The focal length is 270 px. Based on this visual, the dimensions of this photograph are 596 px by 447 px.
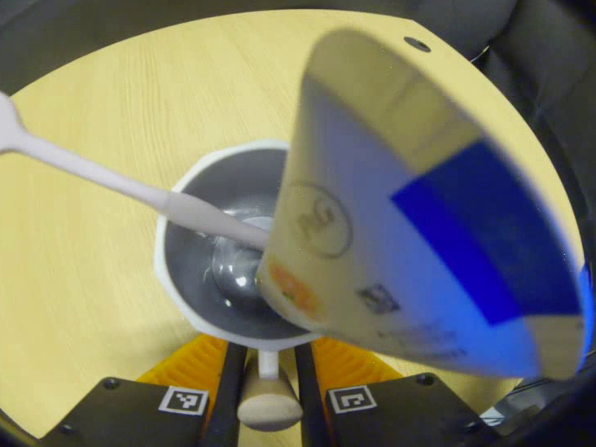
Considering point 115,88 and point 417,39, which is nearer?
point 115,88

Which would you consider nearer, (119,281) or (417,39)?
(119,281)

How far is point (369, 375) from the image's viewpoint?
0.249 feet

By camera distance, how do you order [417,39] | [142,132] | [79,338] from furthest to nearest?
[417,39]
[142,132]
[79,338]

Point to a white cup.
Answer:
(173, 280)

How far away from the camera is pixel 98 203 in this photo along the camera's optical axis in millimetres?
136

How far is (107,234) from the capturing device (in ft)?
0.43

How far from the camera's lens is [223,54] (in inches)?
7.25

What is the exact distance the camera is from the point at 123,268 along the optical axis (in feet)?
0.42

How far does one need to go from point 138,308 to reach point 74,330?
0.06 m

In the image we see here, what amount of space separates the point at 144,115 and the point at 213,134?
2.57 inches

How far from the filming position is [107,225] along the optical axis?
0.13 m

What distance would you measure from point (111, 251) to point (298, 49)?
249 millimetres

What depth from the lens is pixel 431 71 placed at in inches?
7.98

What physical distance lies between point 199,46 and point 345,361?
0.30 metres

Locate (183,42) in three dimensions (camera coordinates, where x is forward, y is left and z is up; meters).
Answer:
(0.186, 0.110, 0.212)

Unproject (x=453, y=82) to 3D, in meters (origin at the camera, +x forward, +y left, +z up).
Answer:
(0.215, -0.184, 0.174)

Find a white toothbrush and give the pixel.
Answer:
(67, 162)

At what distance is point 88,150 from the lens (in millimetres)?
145
